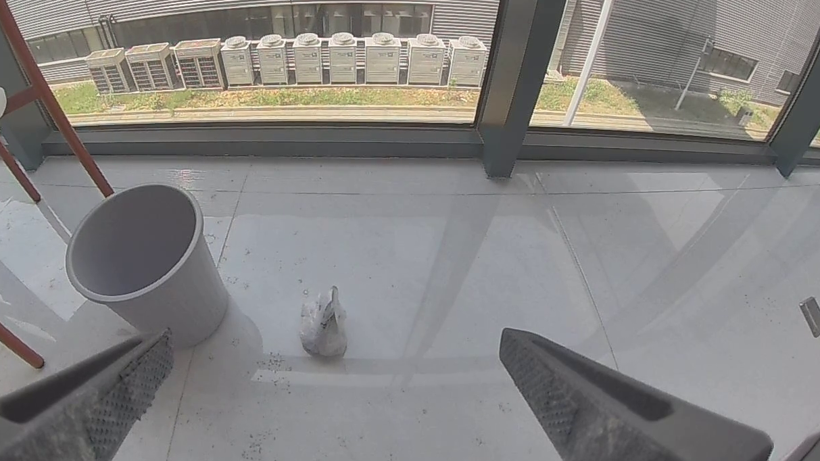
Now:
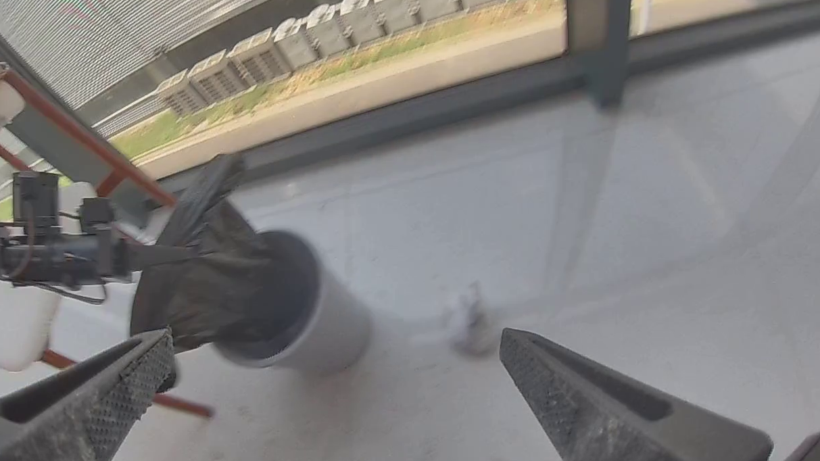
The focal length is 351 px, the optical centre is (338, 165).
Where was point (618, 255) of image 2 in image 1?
[476, 299]
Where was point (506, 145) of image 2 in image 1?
[398, 185]
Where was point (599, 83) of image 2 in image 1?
[493, 155]
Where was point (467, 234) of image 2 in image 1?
[342, 250]
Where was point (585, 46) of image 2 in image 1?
[489, 123]
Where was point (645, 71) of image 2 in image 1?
[537, 159]
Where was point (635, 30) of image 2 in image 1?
[535, 121]
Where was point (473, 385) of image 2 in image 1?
[313, 386]
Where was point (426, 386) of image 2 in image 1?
[270, 380]
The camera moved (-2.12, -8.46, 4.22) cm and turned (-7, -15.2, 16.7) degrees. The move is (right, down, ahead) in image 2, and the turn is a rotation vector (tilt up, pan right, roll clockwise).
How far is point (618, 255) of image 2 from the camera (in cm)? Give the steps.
Match in image 1: (476, 299)
Lens distortion: too large to triangulate
Depth ≈ 51.3 cm
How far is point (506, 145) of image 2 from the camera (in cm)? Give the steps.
Match in image 1: (398, 185)
Lens distortion: too large to triangulate
Depth ≈ 76.3 cm
